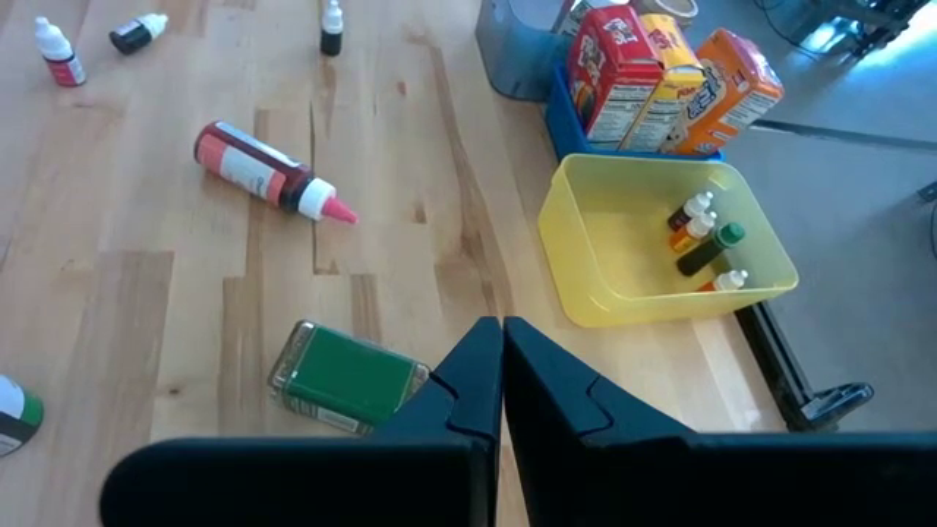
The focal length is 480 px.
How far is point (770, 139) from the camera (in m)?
1.748
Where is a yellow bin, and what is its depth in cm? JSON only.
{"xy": [617, 195], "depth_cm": 42.2}
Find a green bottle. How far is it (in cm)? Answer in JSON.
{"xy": [694, 261], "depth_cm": 41.7}
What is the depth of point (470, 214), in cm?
39.7
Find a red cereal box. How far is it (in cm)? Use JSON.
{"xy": [617, 68], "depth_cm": 35.2}
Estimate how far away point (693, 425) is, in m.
0.354
